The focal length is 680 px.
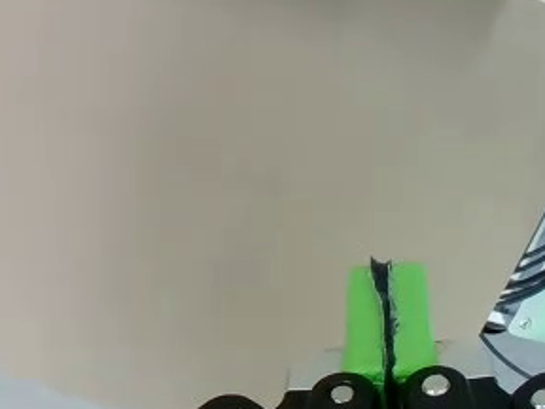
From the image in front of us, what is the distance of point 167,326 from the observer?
17.42 inches

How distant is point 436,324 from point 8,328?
0.952 ft

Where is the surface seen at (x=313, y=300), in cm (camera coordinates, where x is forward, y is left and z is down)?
(43.7, -2.5, 6.2)

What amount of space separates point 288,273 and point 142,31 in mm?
173

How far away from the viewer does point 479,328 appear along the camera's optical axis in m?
0.454

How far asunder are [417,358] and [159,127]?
292mm

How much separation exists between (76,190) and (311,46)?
0.536ft

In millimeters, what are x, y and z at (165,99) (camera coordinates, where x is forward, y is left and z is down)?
(380, 61, -58)

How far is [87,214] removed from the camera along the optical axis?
408 mm

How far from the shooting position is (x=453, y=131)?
394 mm

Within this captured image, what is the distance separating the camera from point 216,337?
44.7 cm

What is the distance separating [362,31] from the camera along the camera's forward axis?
369mm

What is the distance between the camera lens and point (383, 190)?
408 millimetres

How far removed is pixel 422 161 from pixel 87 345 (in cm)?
25.1

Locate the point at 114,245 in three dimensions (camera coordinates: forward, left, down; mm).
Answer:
(417, 98, 26)

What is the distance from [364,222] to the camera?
1.367 ft

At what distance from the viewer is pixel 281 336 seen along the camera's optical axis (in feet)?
1.470

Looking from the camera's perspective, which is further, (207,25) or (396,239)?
(396,239)

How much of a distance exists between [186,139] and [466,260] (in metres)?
0.195
